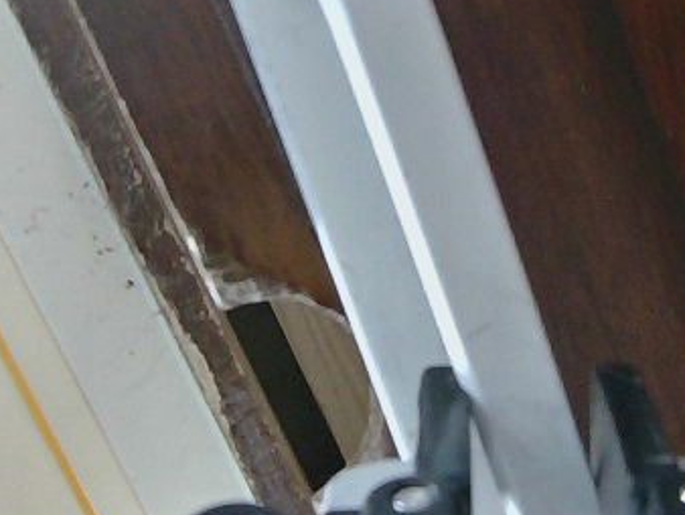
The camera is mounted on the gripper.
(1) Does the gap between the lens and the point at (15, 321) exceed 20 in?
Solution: no
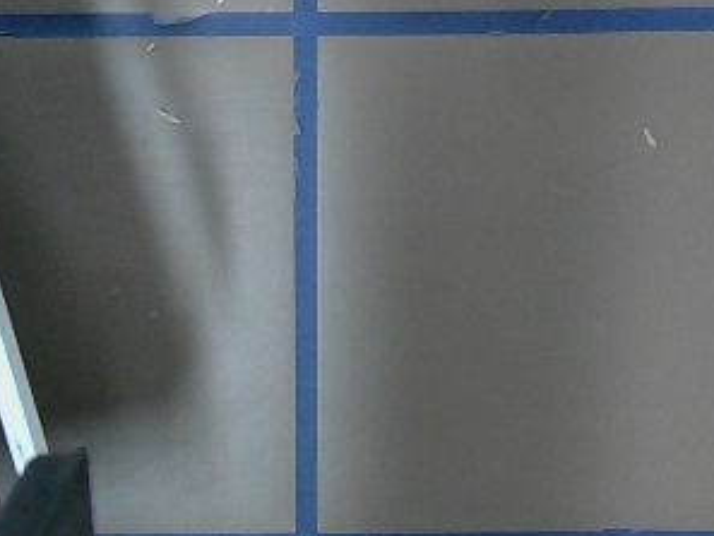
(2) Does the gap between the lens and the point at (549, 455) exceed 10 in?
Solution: yes
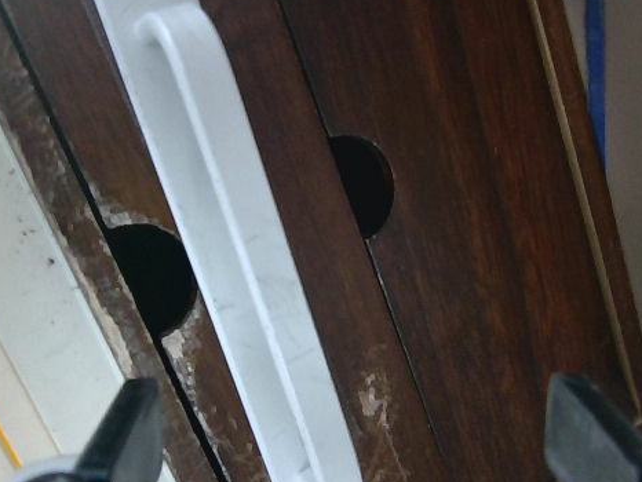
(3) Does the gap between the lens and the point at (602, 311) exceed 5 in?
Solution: yes
